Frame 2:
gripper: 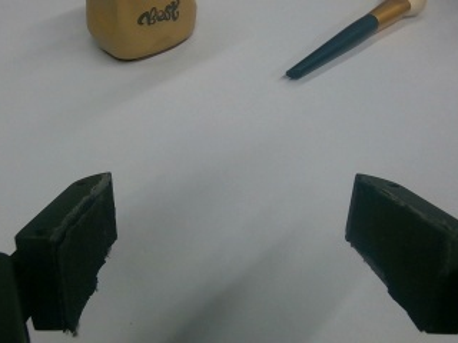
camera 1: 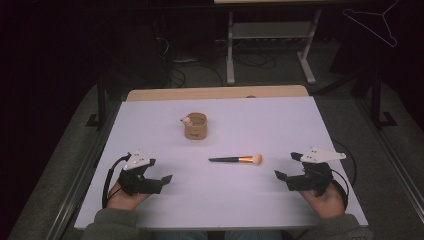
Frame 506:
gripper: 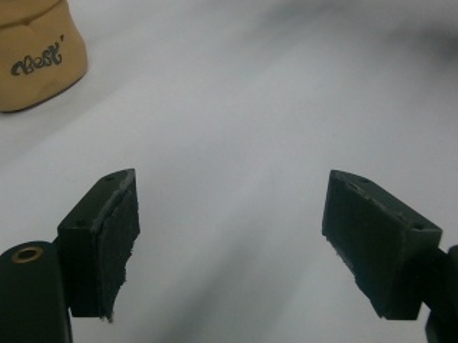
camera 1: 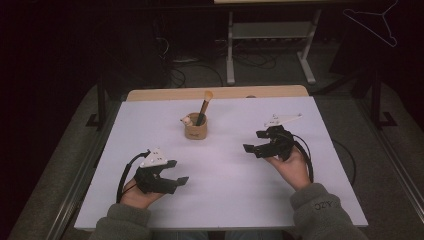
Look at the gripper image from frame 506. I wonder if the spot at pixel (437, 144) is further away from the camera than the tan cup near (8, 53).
Yes
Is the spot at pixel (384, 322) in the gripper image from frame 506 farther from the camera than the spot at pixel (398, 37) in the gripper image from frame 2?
No
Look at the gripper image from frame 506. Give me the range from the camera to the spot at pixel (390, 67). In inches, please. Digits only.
10.9
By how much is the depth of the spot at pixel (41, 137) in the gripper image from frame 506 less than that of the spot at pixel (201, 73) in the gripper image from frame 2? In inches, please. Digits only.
1.5
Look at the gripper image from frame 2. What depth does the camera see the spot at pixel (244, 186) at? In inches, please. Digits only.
7.1
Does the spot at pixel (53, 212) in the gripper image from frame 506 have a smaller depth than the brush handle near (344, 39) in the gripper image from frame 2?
Yes
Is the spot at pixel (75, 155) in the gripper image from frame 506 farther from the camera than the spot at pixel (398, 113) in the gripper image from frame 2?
No
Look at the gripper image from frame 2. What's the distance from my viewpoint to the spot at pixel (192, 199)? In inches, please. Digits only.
6.8
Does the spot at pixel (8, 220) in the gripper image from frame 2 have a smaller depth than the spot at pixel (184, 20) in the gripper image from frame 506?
Yes
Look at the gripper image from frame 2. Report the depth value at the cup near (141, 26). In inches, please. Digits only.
8.3
